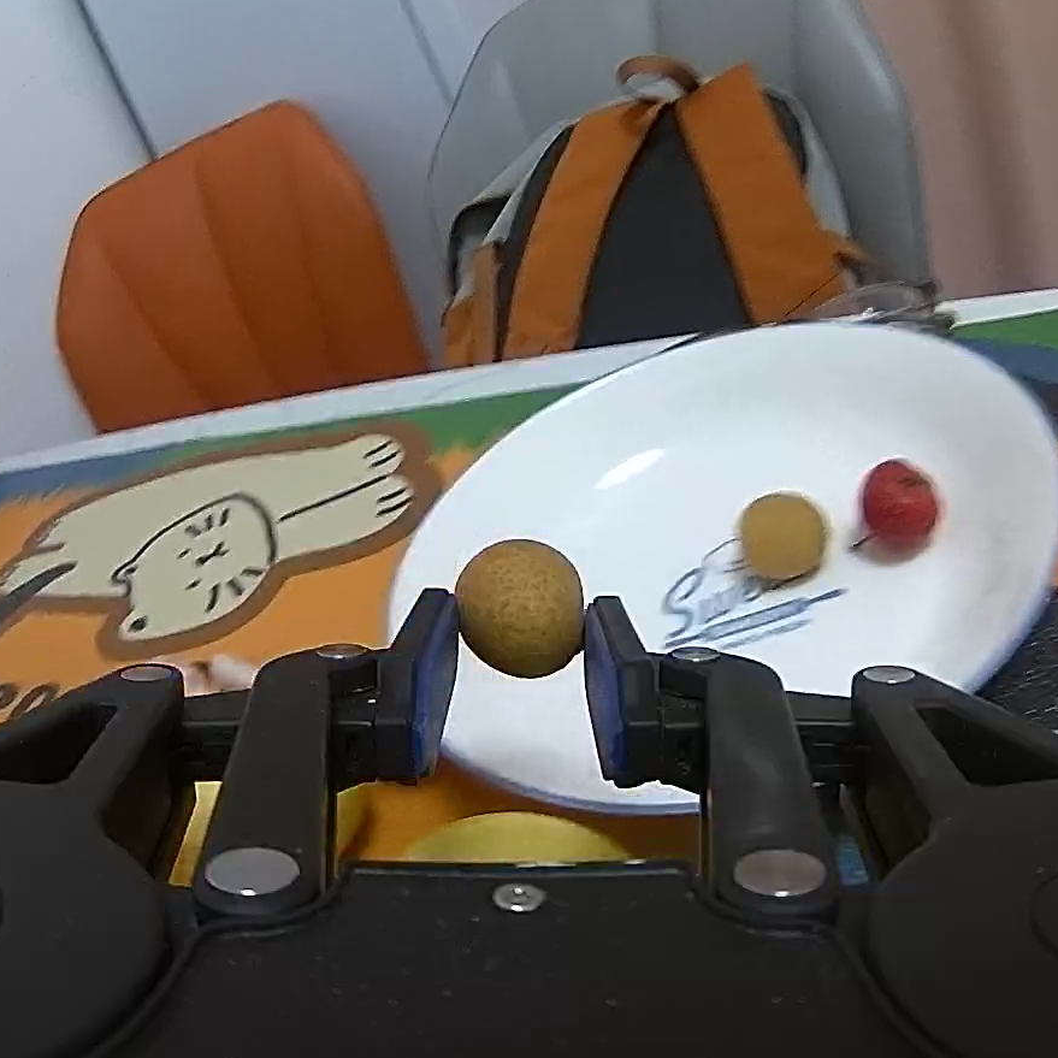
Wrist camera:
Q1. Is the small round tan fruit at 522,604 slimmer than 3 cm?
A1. yes

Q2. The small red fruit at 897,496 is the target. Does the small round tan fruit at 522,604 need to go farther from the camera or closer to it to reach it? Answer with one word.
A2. farther

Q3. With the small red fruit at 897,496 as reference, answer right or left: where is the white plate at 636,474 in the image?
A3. left

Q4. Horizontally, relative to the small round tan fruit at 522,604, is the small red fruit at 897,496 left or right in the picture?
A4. right

